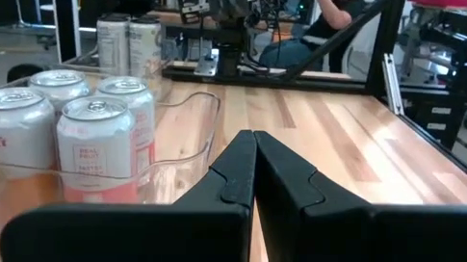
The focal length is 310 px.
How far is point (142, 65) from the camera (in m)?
0.606
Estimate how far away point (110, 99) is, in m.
0.303
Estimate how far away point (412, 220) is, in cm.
3.5
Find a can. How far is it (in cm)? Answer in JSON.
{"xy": [97, 120], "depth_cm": 26.5}
